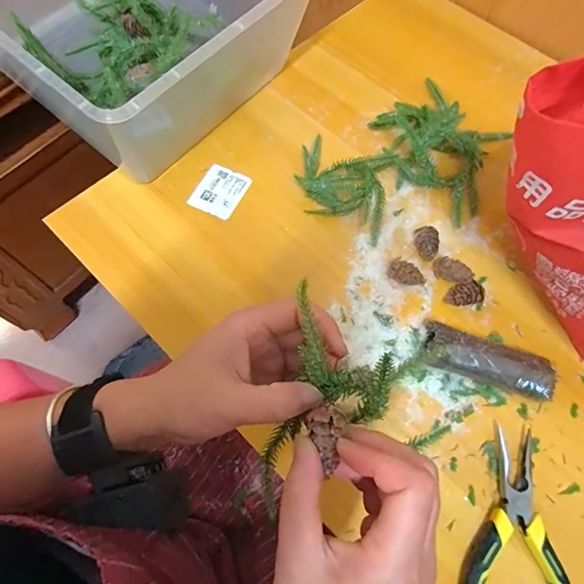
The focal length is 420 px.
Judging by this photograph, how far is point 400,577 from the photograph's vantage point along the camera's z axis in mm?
174

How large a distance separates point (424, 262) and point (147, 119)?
32.8 centimetres

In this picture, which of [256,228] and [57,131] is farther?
[57,131]

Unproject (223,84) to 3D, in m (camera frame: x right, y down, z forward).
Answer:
(-0.073, -0.222, 0.452)

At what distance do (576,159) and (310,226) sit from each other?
0.792 ft

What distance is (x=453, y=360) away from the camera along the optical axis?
361 millimetres

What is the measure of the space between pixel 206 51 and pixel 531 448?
426 mm

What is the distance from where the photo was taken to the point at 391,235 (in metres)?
0.43

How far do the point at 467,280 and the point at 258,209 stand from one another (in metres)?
0.22

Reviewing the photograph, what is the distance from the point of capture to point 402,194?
0.46 metres

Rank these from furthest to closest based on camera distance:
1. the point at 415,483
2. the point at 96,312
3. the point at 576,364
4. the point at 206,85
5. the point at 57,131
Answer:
the point at 96,312, the point at 57,131, the point at 206,85, the point at 576,364, the point at 415,483

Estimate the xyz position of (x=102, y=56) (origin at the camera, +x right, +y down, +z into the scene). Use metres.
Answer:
(-0.195, -0.243, 0.436)

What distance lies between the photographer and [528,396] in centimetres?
36.1

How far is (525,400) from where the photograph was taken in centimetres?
37.3

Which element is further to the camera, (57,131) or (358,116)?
(57,131)

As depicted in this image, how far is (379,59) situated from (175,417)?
0.52 m

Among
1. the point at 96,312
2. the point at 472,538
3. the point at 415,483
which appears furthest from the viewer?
the point at 96,312

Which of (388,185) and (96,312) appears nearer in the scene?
(388,185)

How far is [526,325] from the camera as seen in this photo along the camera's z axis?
39.9 cm

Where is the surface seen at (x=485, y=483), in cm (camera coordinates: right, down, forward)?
(15.7, 15.6, 34.5)

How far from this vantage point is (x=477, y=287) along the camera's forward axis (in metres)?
0.40

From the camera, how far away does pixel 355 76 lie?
0.54 metres

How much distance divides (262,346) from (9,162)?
573 millimetres
